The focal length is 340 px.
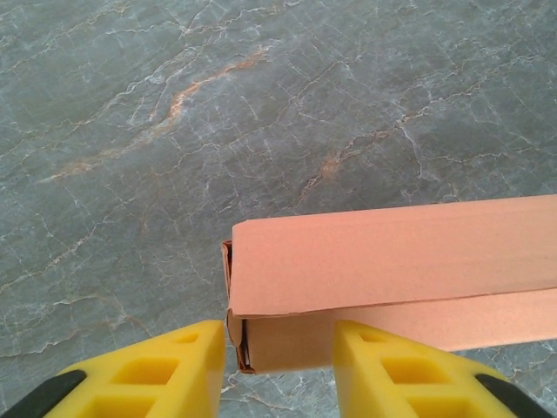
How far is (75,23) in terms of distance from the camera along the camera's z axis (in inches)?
10.01

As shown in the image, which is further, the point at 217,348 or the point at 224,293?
the point at 224,293

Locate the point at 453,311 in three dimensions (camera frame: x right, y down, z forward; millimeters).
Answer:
(50, 28, 95)

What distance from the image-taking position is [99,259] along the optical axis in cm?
20.5

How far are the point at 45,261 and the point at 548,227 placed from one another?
0.800 ft

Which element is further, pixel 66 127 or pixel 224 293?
pixel 66 127

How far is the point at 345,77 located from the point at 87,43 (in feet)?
0.63

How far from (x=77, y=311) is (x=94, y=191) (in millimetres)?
74

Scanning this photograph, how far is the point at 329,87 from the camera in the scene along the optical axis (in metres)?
0.25

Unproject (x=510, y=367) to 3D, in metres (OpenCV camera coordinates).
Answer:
(0.137, 0.091, 0.196)

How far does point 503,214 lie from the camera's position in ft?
0.36

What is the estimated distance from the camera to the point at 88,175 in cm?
22.0

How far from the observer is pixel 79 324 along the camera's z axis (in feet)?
0.64

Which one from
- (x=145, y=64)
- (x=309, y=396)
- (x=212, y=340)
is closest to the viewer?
(x=212, y=340)

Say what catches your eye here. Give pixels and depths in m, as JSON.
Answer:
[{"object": "box", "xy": [392, 260], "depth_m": 0.094}]

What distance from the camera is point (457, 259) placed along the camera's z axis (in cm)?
9.5

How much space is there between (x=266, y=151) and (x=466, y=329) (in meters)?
0.16

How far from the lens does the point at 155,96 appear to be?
239 mm
